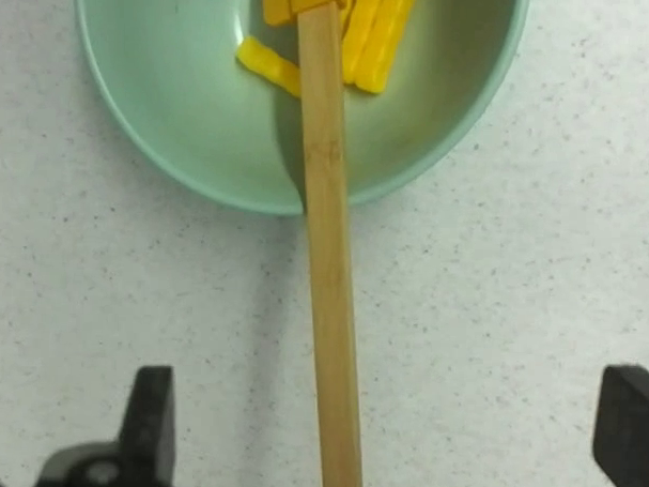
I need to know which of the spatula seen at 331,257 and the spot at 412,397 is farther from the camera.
the spot at 412,397

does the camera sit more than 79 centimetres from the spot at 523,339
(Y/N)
N

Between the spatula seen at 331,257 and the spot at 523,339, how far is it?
12.6 centimetres

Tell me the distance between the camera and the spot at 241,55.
35.2 centimetres

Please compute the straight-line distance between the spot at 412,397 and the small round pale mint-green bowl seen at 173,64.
19.8 centimetres

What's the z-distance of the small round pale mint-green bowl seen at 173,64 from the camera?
34.6 centimetres

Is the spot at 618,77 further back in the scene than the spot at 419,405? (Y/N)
N

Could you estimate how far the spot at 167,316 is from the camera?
41.1 centimetres

